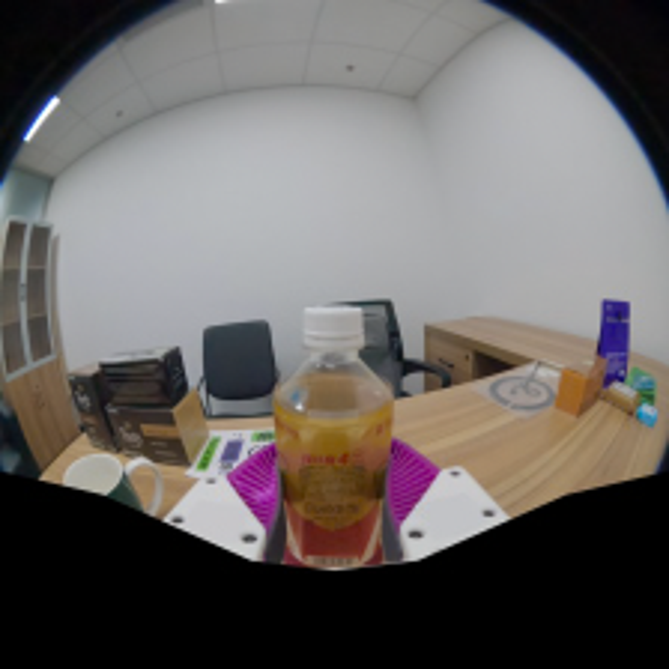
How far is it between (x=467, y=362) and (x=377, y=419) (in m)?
1.047

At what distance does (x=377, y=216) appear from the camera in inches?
60.84

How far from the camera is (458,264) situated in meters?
1.634

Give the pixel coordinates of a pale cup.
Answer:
[97,473]

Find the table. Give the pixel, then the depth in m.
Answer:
(509,449), 0.282 m

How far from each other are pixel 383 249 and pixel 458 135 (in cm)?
102.8

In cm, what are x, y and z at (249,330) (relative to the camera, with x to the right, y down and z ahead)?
(-42.1, -1.5, 122.1)

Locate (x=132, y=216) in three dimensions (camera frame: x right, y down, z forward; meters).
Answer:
(-1.332, -0.763, 1.165)

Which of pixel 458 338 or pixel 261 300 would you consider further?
pixel 261 300

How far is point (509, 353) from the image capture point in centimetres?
72.1

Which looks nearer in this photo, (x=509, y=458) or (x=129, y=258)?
(x=509, y=458)

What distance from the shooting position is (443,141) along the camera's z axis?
1386 millimetres

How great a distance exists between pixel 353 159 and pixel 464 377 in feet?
4.844

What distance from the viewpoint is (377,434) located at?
3.77 inches

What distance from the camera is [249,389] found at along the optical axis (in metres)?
1.193

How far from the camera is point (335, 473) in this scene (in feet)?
0.302

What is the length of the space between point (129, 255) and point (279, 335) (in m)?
1.152

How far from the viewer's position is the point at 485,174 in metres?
1.140

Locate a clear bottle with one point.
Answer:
[333,434]
